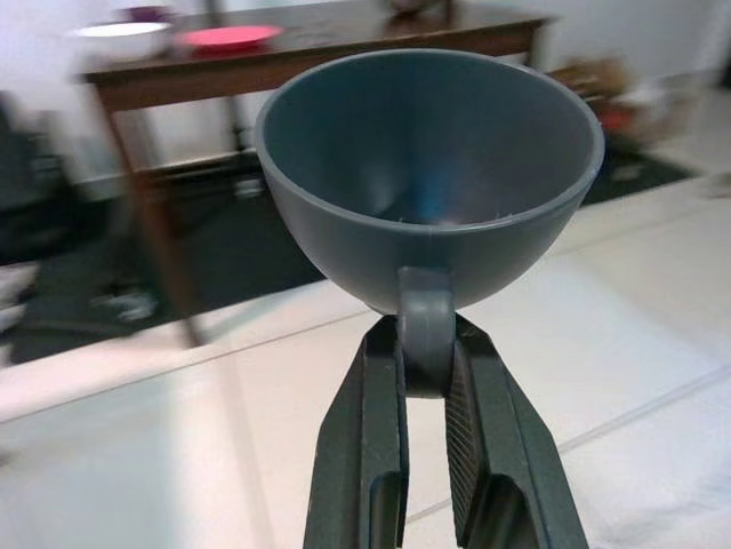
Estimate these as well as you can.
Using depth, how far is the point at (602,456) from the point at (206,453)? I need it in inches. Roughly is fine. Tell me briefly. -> Straight line: 29 inches.
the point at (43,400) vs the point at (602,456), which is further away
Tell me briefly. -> That's the point at (43,400).
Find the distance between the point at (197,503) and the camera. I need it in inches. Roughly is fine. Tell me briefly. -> I'd estimate 32 inches.
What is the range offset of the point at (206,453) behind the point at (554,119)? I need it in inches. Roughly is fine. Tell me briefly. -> Just about 29 inches.
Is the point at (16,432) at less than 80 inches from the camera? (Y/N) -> Y
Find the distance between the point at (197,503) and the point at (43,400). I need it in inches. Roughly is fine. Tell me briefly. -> Around 18 inches, point to point.
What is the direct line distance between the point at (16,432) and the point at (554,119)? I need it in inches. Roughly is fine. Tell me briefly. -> That's roughly 46 inches.
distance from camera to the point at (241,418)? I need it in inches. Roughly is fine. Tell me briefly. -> Roughly 37 inches.
